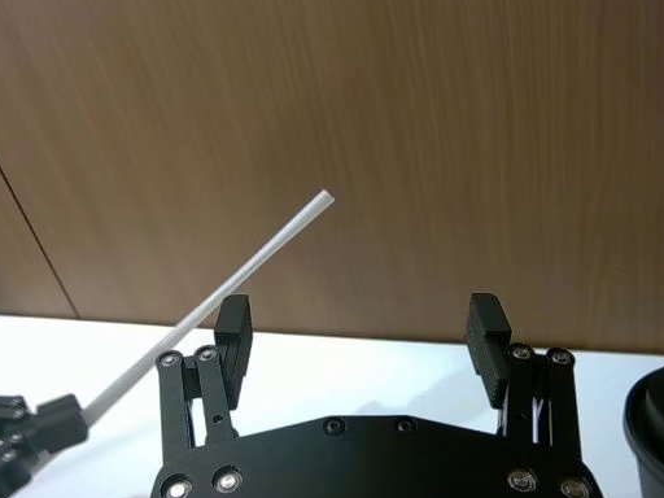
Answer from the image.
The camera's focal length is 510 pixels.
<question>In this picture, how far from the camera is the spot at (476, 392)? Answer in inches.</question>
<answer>I'd estimate 16.4 inches.</answer>
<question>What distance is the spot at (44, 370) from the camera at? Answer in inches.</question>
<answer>That's 23.6 inches.</answer>
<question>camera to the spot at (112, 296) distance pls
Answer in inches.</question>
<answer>Approximately 24.8 inches.</answer>
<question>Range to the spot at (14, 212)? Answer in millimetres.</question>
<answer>Approximately 622 millimetres.</answer>
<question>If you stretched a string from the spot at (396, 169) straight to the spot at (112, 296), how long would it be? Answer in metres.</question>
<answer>Around 0.413 metres, point to point.</answer>
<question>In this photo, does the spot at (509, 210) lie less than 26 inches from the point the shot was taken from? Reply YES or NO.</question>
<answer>YES</answer>
